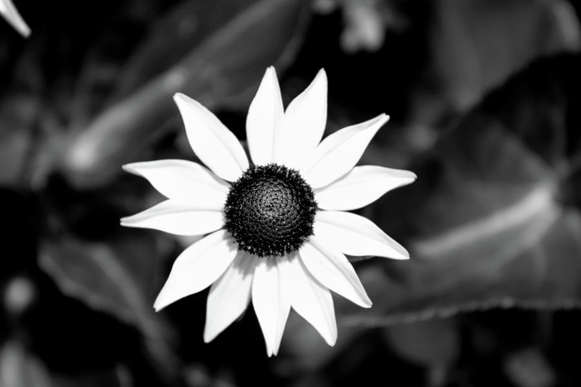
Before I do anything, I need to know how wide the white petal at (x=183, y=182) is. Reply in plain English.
The white petal at (x=183, y=182) measures 0.7 centimeters across.
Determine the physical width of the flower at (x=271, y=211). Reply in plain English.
To grasp the flower at (x=271, y=211), the gripper must open about 5.0 centimeters.
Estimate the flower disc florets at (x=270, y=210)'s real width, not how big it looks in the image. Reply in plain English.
Side to side, the width of the flower disc florets at (x=270, y=210) is about 1.6 centimeters.
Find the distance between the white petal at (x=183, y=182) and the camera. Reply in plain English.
The distance between the lens and the white petal at (x=183, y=182) is 16.9 centimeters.
